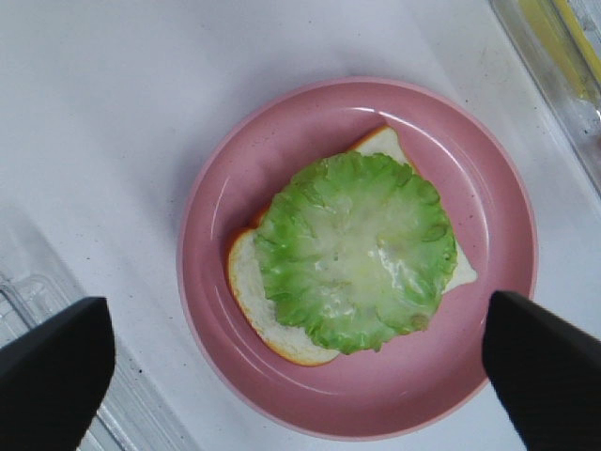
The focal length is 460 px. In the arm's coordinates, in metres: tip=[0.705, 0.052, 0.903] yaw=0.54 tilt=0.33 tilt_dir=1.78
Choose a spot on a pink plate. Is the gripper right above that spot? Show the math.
Pink plate: at (202, 216)
Spot straight below the gripper: (265, 249)
Error right in the image ≈ -0.036 m
Error up in the image ≈ 0.017 m
Image right, in the arm's axes = (cos(yaw), sin(yaw)) = (cos(0.54), sin(0.54)) = (0.858, 0.514)
Image up, in the arm's axes = (-sin(yaw), cos(yaw)) = (-0.514, 0.858)
Move = error right * image right + error up * image up = -0.036 * (0.858, 0.514) + 0.017 * (-0.514, 0.858) = (-0.040, -0.004) m
Goal = tip + move = (0.705, 0.052) + (-0.040, -0.004) = (0.665, 0.048) m
Distance to move = sqrt((-0.040)^2 + (-0.004)^2) = 0.040 m
Lined up (within 0.02 m)? 0.040 >= 0.02, so no
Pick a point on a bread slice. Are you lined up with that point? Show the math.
Bread slice: at (246, 283)
Spot straight below the gripper: (265, 249)
Error right in the image ≈ -0.011 m
Error up in the image ≈ -0.020 m
Image right, in the arm's axes = (cos(yaw), sin(yaw)) = (cos(0.54), sin(0.54)) = (0.858, 0.514)
Image up, in the arm's axes = (-sin(yaw), cos(yaw)) = (-0.514, 0.858)
Move = error right * image right + error up * image up = -0.011 * (0.858, 0.514) + (-0.020) * (-0.514, 0.858) = (0.001, -0.023) m
Goal = tip + move = (0.705, 0.052) + (0.001, -0.023) = (0.706, 0.029) m
Distance to move = sqrt(0.001^2 + (-0.023)^2) = 0.023 m
Lined up (within 0.02 m)? 0.023 >= 0.02, so no
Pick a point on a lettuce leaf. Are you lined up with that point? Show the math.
Lettuce leaf: at (356, 250)
Spot straight below the gripper: (265, 249)
Error right in the image ≈ 0.052 m
Error up in the image ≈ -0.001 m
Image right, in the arm's axes = (cos(yaw), sin(yaw)) = (cos(0.54), sin(0.54)) = (0.858, 0.514)
Image up, in the arm's axes = (-sin(yaw), cos(yaw)) = (-0.514, 0.858)
Move = error right * image right + error up * image up = 0.052 * (0.858, 0.514) + (-0.001) * (-0.514, 0.858) = (0.045, 0.026) m
Goal = tip + move = (0.705, 0.052) + (0.045, 0.026) = (0.750, 0.078) m
Distance to move = sqrt(0.045^2 + 0.026^2) = 0.052 m
Lined up (within 0.02 m)? 0.052 >= 0.02, so no
